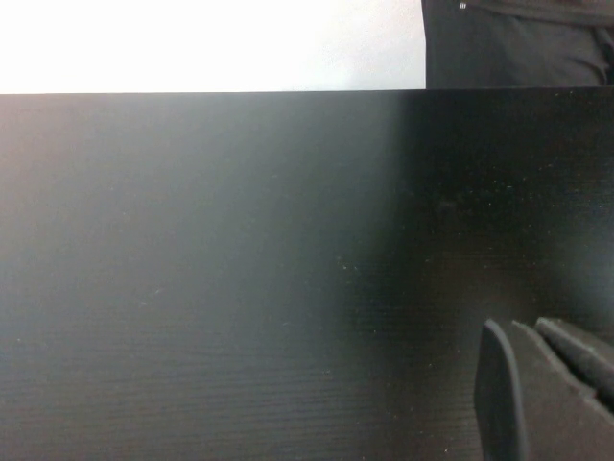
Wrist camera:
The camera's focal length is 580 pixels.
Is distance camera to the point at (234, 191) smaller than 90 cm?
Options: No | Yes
Yes
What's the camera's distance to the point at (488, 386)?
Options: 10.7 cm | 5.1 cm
10.7 cm
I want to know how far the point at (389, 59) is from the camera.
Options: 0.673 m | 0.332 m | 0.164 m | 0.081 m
0.673 m
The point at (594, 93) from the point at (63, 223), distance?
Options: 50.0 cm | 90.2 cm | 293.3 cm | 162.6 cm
50.0 cm
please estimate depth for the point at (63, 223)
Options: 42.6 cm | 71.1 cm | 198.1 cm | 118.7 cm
42.6 cm
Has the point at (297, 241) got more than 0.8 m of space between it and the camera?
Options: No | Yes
No
